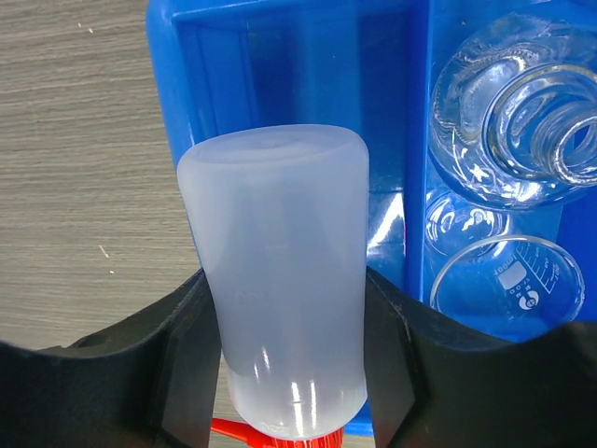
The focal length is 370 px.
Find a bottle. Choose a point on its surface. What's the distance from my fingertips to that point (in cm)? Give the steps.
Where the fingertips would meet: at (291, 271), depth ≈ 14.9 cm
Bottle: at (278, 270), depth ≈ 10.2 cm
Ahead = object depth − fingertip depth = 10.2 − 14.9 = -4.7 cm
Right of the fingertips ≈ -0.2 cm
Down from the fingertips ≈ -0.6 cm
Straight-line distance = √(ahead² + right² + down²) = √((-4.7)² + (-0.2)² + (-0.6)²) = 4.7 cm
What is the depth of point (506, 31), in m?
0.130
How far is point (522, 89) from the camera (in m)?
0.123
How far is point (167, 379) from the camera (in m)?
0.076
